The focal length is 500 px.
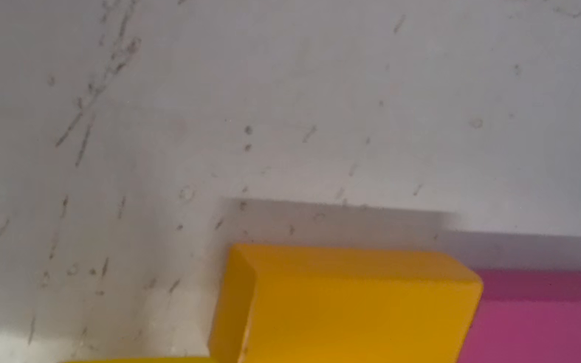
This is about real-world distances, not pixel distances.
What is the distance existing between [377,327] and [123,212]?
63 mm

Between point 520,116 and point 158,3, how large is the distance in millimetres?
97

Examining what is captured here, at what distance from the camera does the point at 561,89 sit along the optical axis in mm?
148

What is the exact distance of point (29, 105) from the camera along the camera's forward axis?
0.085 m

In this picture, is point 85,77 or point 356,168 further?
point 356,168

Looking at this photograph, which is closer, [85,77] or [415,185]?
[85,77]

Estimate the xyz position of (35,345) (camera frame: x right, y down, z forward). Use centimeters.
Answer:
(-5.7, 3.5, 10.2)

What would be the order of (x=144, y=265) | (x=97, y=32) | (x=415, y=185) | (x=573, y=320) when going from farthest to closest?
(x=573, y=320)
(x=415, y=185)
(x=144, y=265)
(x=97, y=32)

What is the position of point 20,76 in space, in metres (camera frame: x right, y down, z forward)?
(-0.050, -0.018, 0.083)

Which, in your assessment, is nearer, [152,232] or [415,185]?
[152,232]

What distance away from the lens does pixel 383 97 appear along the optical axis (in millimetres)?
123

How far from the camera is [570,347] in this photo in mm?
161

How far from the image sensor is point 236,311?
0.371 feet

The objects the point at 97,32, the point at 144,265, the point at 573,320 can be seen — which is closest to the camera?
the point at 97,32

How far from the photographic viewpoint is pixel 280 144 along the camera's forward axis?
0.115 meters

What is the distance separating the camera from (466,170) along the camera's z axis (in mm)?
143

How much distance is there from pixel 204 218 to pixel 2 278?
4.6 cm

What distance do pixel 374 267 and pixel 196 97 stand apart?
5.5 cm

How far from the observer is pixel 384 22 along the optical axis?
11.7 cm

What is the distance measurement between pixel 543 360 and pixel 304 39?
0.107 metres

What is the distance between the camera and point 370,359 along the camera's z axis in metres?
0.129

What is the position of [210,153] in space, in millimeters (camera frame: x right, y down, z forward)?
(-18, -6, 107)

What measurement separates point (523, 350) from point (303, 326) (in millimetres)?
68
